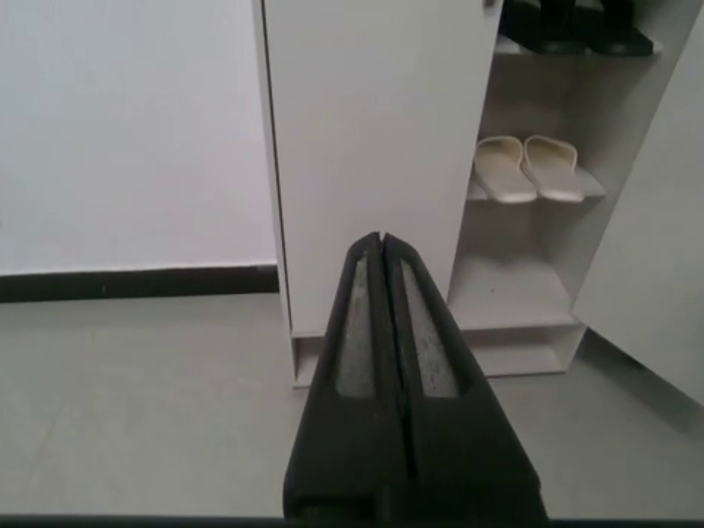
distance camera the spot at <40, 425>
29.6 in
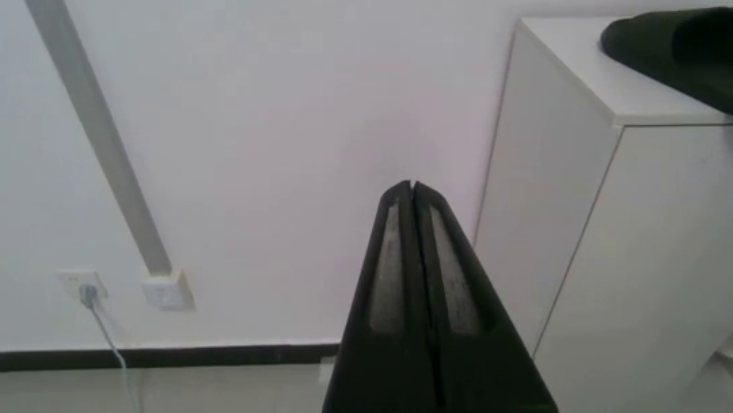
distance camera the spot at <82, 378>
37.1 in
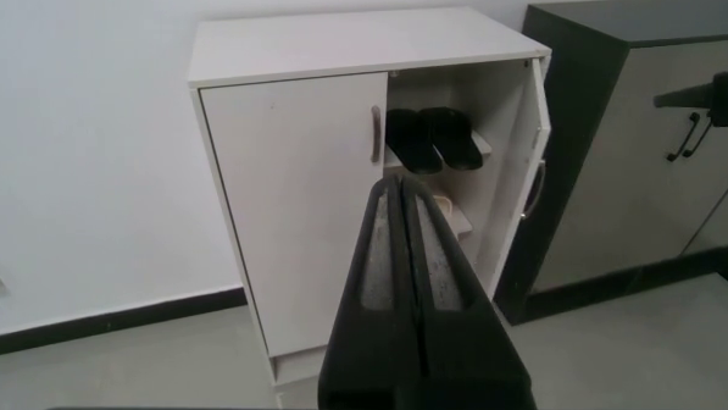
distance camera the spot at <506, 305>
40.3 in
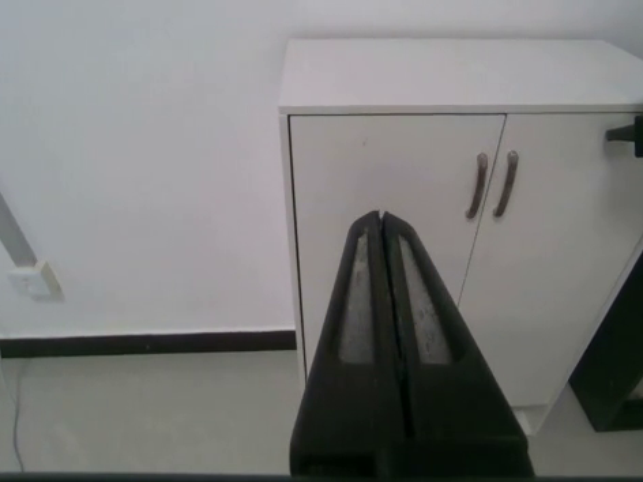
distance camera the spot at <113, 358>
42.6 in
